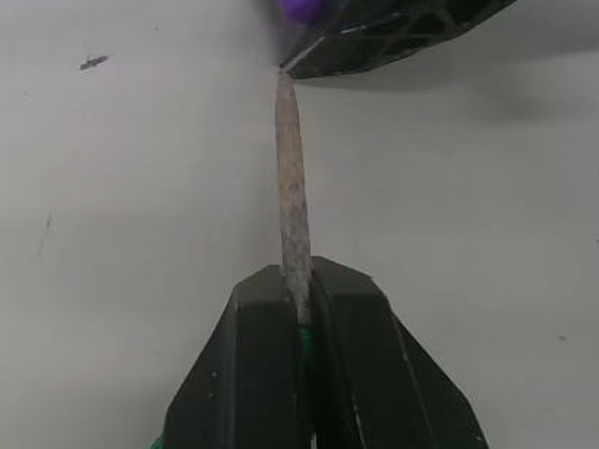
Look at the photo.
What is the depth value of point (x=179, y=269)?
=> From the viewpoint of this photo, point (x=179, y=269) is 12.1 cm away.
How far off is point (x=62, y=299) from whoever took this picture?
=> The range from the camera to point (x=62, y=299) is 11.8 cm.
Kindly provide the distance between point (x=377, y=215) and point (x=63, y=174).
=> The 3D distance between point (x=377, y=215) and point (x=63, y=174) comes to 7.3 cm.
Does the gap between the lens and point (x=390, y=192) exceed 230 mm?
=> no
